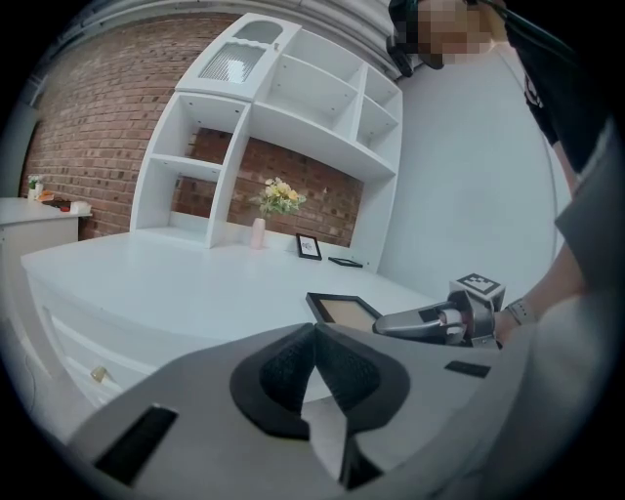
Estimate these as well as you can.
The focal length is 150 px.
Identify the one closer to the camera: the spot at pixel [312, 124] or the spot at pixel [271, 342].
The spot at pixel [271, 342]

Out of the spot at pixel [427, 199] and the spot at pixel [305, 146], which one is the farther away?
The spot at pixel [427, 199]

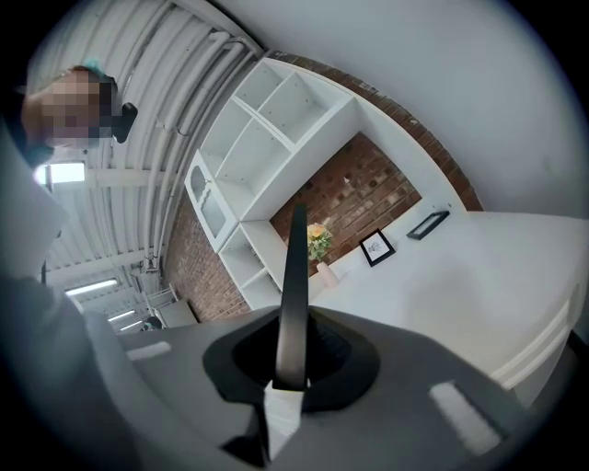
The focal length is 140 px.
Identify the one closer to the camera: the spot at pixel [208, 305] or the spot at pixel [376, 250].
The spot at pixel [376, 250]

Out of the spot at pixel [330, 216] and the spot at pixel [210, 283], which one is the farther away?
The spot at pixel [210, 283]

